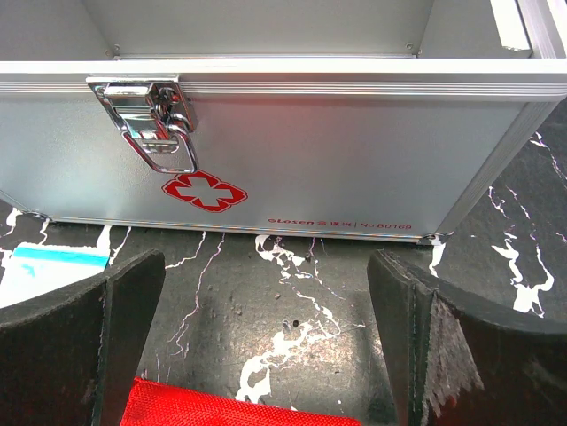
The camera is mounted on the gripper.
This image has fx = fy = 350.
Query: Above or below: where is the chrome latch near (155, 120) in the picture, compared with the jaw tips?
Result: Above.
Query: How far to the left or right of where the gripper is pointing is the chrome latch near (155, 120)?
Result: 0.032 m left.
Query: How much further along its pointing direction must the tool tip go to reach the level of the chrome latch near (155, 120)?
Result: About 0.012 m.
